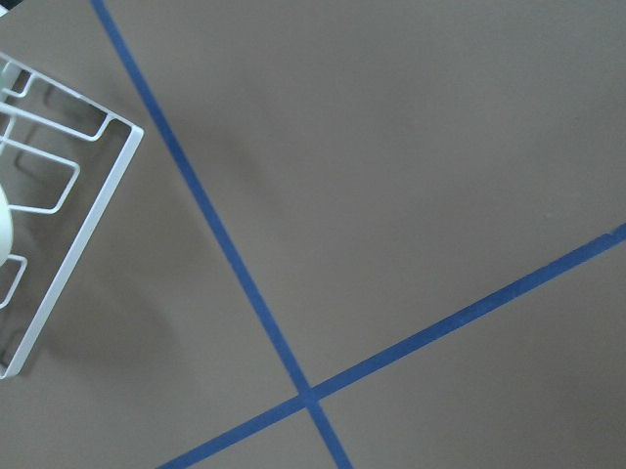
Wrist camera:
Next, the distance between the point at 176,71 and the point at 392,293.
[1] 16 centimeters
[2] 24 centimeters
2
Tell me how far into the scene the point at 348,342 sits, measured from the camera.
[1] 114 centimeters
[2] 61 centimeters
[3] 32 centimeters
[4] 216 centimeters
3
Tell me the distance from the viewpoint to the point at 154,406.
[1] 19 centimeters
[2] 34 centimeters
[3] 111 centimeters
[4] 62 centimeters
2
How far back from the lens is the point at 176,71?
[1] 11 centimeters
[2] 20 centimeters
[3] 36 centimeters
3
